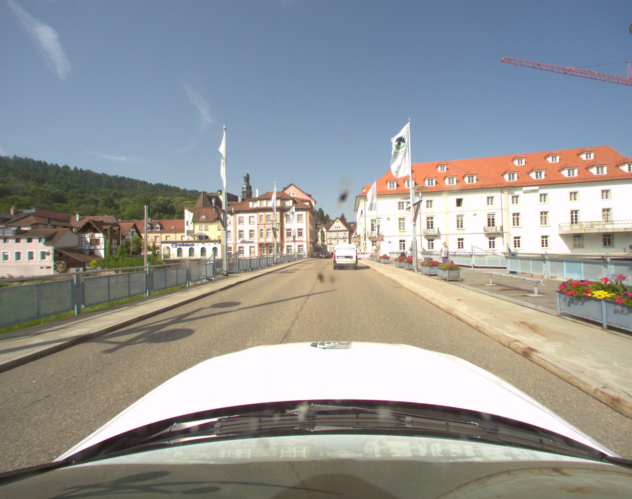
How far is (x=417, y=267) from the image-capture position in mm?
17293

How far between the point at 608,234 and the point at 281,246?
2262 inches

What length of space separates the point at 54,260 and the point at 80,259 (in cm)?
431

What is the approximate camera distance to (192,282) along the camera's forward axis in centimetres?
1127

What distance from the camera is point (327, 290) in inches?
360

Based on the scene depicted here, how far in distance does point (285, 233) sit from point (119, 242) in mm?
35742

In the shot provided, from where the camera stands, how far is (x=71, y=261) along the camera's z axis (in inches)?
2167

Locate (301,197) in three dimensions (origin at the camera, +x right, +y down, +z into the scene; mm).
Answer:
(-3482, -12857, 62790)

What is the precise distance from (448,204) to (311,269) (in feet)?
101

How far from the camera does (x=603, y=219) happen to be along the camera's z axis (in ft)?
111

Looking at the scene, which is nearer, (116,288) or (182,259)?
(116,288)

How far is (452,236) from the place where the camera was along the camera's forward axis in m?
39.0

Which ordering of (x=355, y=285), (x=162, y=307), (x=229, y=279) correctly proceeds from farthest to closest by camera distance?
1. (x=229, y=279)
2. (x=355, y=285)
3. (x=162, y=307)

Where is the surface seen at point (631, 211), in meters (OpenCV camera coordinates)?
(44.30, -5.24, 33.22)

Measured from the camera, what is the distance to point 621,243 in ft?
110

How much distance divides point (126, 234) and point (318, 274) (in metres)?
74.1

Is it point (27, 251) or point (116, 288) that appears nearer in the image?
point (116, 288)

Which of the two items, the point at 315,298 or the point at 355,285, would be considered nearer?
the point at 315,298

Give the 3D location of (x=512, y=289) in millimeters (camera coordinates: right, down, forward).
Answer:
(6187, 1233, 7666)

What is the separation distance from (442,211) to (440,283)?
34.5 m

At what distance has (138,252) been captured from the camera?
6779cm

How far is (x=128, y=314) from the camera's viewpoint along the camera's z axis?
610 centimetres

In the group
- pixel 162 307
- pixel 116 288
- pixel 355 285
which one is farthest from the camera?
pixel 355 285
